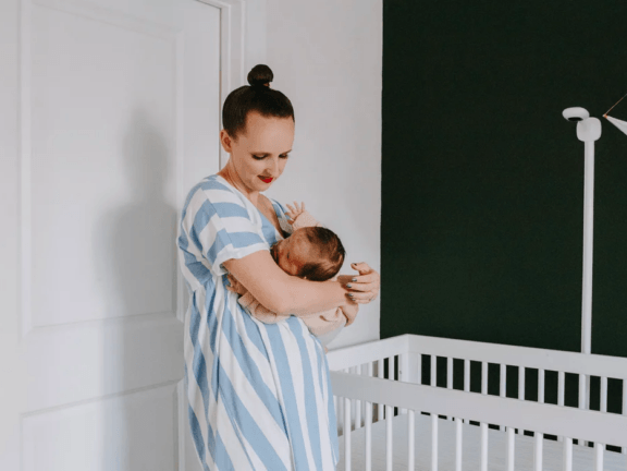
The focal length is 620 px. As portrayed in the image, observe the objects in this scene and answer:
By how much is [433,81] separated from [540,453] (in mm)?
1505

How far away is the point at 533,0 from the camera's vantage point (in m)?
2.07

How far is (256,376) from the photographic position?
1.09 metres

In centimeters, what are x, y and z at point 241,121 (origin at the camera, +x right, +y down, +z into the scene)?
(-13, -21, 114)

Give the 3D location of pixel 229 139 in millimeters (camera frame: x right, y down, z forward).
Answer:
(-159, -182, 1181)

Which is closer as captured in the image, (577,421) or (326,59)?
(577,421)

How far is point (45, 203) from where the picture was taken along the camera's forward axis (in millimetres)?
1382

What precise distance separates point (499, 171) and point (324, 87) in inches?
26.8

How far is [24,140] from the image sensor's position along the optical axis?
1339 millimetres

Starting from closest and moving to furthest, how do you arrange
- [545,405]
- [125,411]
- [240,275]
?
1. [240,275]
2. [545,405]
3. [125,411]

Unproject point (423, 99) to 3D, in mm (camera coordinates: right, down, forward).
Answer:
(422, -518, 2341)

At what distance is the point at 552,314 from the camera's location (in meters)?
2.04

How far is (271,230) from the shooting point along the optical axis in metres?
1.19

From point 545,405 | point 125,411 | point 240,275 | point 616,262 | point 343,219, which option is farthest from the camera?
point 343,219

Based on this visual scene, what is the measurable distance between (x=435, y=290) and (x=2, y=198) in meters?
1.52

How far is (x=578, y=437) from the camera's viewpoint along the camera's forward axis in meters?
1.18

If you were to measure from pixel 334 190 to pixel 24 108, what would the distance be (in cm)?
112

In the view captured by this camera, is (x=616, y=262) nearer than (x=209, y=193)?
No

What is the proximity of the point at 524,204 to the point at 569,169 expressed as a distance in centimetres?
19

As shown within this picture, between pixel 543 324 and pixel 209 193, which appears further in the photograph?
pixel 543 324

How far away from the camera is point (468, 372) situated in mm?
2110

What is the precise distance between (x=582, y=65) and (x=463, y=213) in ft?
2.08

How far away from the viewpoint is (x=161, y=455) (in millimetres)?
1629
